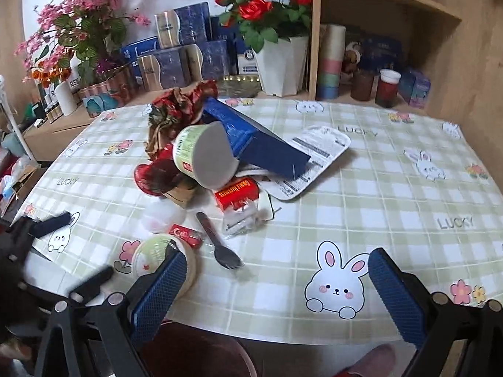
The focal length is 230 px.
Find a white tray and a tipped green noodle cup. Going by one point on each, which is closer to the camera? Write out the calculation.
White tray: at (315, 159), depth ≈ 35.7 cm
Tipped green noodle cup: at (204, 159), depth ≈ 26.0 cm
Depths: 26.0 < 35.7
Answer: tipped green noodle cup
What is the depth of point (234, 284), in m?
0.242
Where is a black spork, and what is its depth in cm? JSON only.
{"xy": [219, 244], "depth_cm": 27.6}
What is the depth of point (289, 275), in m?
0.251
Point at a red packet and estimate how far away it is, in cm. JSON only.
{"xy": [238, 192], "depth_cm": 31.1}
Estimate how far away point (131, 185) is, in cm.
35.5
